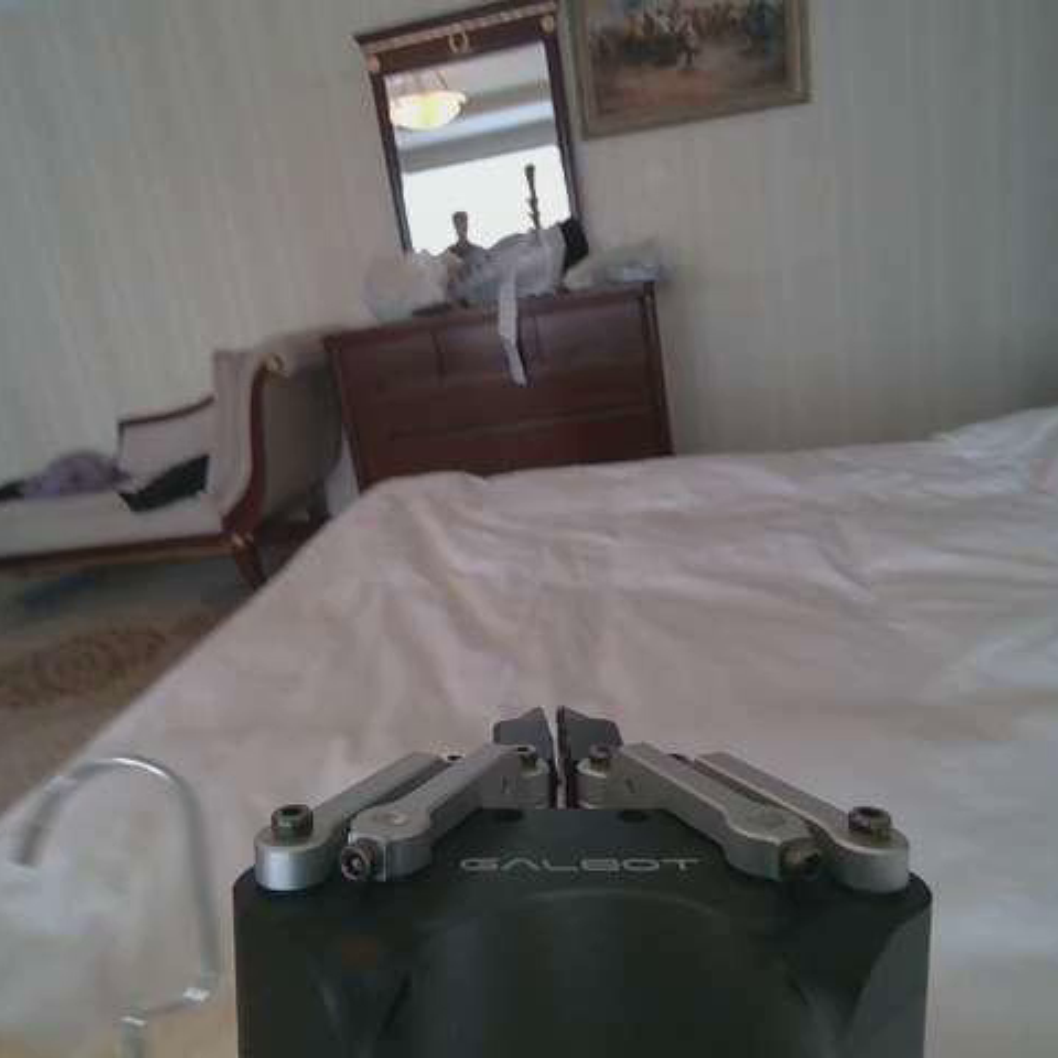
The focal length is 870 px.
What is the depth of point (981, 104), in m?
2.97
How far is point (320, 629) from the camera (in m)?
1.02
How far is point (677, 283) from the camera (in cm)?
332.1
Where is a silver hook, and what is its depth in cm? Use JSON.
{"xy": [201, 986], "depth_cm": 50.8}
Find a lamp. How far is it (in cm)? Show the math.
Location: (426, 104)
Edge pixels: (391, 100), (466, 100)
Apparent size = 466 - 391 = 75 px
Real size: about 28.4 cm
Depth = focal length * real size / apparent size = 870 * 28.4 / 75 = 329.4 cm
